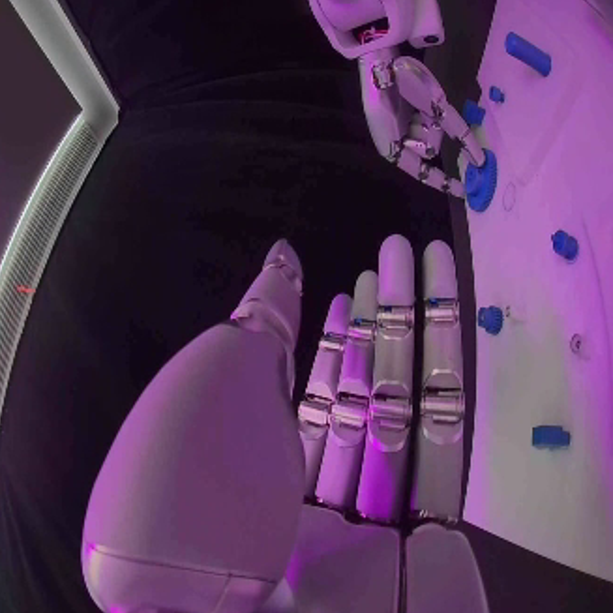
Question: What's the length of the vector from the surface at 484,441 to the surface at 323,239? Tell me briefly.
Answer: Around 22.5 inches.

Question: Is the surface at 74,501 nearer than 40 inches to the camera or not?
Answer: Yes.

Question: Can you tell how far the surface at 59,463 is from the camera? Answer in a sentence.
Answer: I'd estimate 19.8 inches.

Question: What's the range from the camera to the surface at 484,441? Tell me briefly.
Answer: Looks like 8.2 inches.

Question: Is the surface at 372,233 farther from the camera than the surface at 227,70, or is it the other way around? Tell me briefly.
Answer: The surface at 227,70, I'd say.

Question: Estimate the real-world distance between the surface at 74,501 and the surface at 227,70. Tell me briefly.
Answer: Estimated: 64.7 inches.

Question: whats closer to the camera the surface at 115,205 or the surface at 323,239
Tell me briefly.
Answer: Should be the surface at 323,239.

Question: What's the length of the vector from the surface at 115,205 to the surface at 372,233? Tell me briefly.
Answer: 40.1 inches

